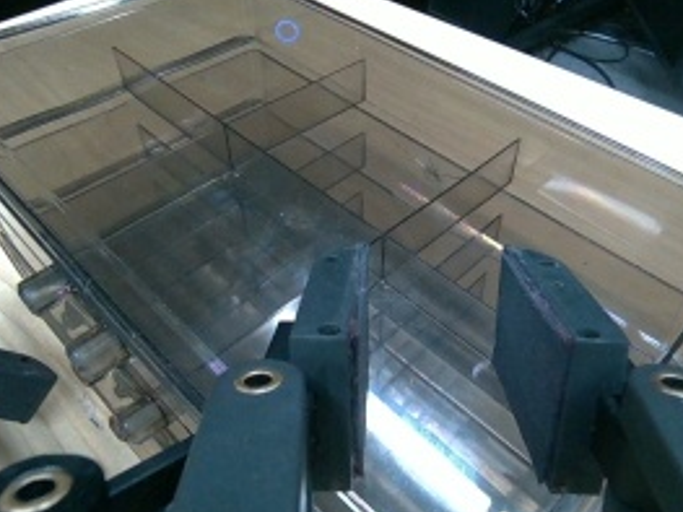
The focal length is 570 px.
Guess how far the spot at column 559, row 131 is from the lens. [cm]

About 16.9 cm.

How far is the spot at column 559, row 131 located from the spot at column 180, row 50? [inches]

Looks like 6.3 in.

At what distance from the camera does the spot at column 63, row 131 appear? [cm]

Depth: 22.4 cm.

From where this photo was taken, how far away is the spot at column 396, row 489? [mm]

Its depth is about 184 mm.

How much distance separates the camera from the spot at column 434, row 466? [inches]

7.4 in, roughly.

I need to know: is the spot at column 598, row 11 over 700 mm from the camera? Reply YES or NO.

YES

